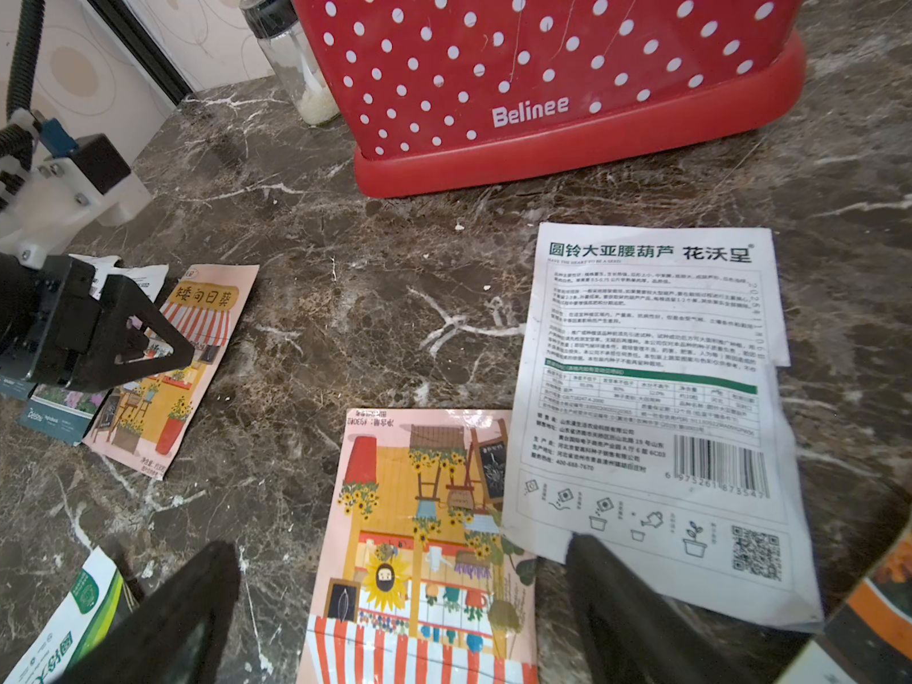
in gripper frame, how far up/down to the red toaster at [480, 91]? Up by 10.9 cm.
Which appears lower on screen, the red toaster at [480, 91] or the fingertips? The fingertips.
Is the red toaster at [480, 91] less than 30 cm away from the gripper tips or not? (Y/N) Y.
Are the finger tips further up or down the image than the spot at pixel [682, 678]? Up.
